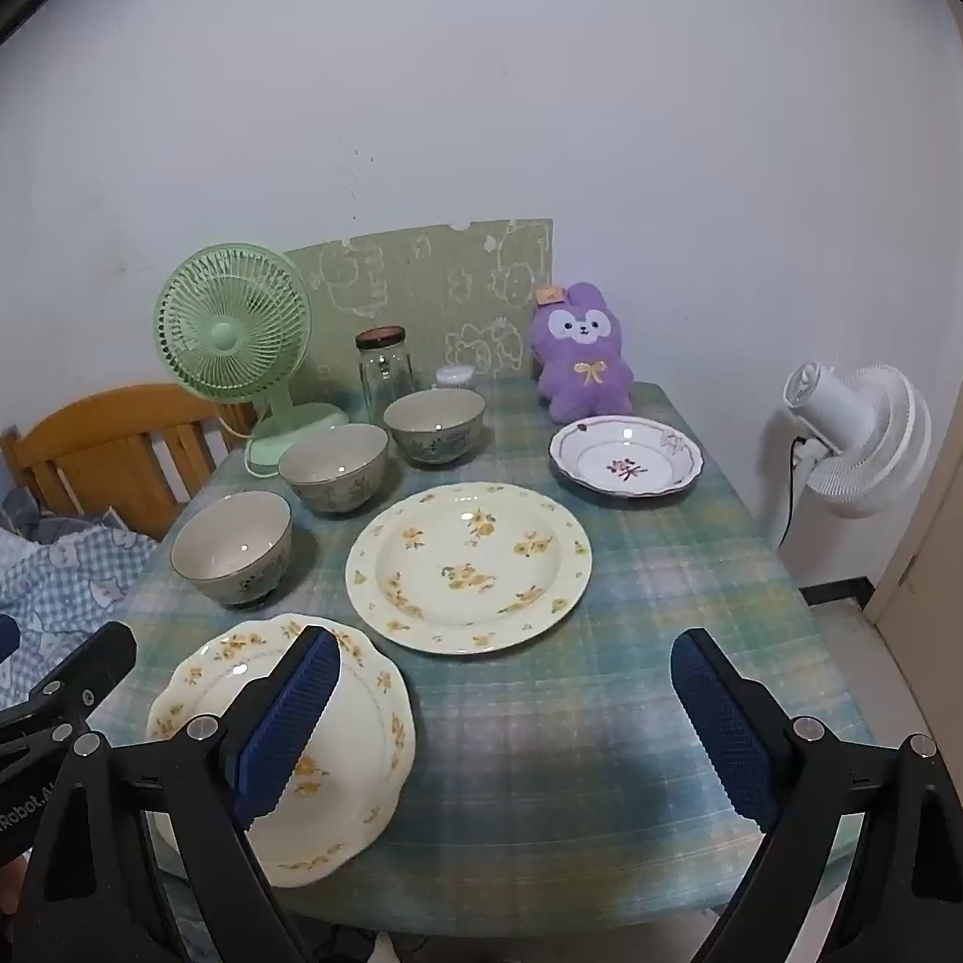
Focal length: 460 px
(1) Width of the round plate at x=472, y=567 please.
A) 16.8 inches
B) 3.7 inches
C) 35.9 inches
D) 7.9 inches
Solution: D
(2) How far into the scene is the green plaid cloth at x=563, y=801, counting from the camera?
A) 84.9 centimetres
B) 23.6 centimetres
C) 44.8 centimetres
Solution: B
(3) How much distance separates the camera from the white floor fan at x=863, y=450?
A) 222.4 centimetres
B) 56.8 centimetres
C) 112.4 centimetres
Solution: B
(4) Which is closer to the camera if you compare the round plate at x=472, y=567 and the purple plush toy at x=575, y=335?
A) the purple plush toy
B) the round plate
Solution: B
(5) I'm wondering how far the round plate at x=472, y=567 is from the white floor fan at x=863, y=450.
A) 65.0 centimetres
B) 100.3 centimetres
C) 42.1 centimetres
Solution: A
